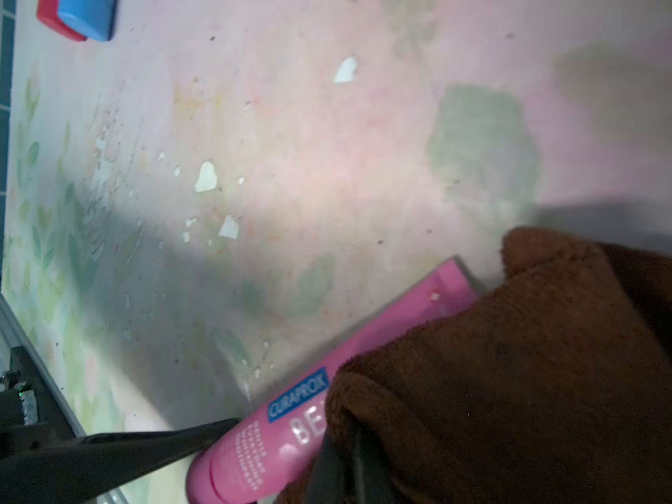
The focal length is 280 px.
Operator: What's the z-distance of the toothpaste tube near (267, 435) from the camera? Answer in a sentence.
Robot: I'd estimate 114 millimeters.
Operator: The surface at (185, 215) further away than the surface at (400, 45)?
Robot: yes
Operator: Between the surface at (56, 374) and the surface at (249, 45), what's closest to the camera? Answer in a sentence.
Robot: The surface at (249, 45) is closer to the camera.
Operator: What's the range from the camera to the surface at (440, 44)? Tell me briefly.
Robot: Close to 103 millimeters.
